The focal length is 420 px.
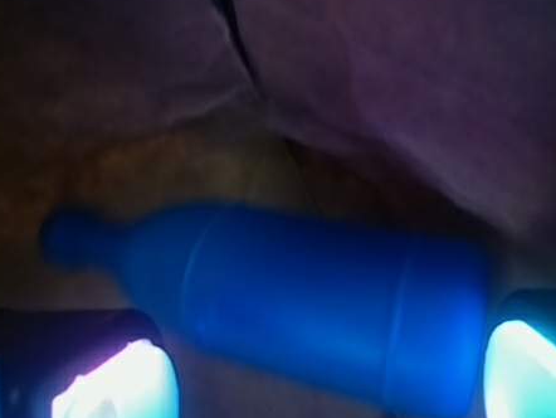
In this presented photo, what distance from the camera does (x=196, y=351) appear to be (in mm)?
114

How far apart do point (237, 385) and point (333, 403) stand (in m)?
0.03

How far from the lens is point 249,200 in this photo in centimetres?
11.6

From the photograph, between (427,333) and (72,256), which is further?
(72,256)

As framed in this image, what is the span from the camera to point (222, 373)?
0.11 m

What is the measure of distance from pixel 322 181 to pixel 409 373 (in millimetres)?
53

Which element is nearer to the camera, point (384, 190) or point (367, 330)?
point (367, 330)

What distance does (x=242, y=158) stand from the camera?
120 millimetres

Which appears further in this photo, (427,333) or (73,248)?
(73,248)

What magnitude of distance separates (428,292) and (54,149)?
9.8 cm

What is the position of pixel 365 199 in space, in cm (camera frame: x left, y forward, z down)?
(-2.3, 11.0, -0.2)

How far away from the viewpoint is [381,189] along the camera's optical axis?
0.11 meters

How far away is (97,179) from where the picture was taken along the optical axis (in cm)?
12.2

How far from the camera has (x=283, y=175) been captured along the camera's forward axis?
0.12 metres

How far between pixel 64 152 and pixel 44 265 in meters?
0.04

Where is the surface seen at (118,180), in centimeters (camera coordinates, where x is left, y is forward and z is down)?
(4.7, 12.3, -0.8)

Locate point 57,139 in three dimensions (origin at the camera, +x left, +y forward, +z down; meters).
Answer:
(0.056, 0.106, -0.018)

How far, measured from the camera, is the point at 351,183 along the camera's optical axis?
0.11 meters

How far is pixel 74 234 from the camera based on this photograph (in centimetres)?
11.9
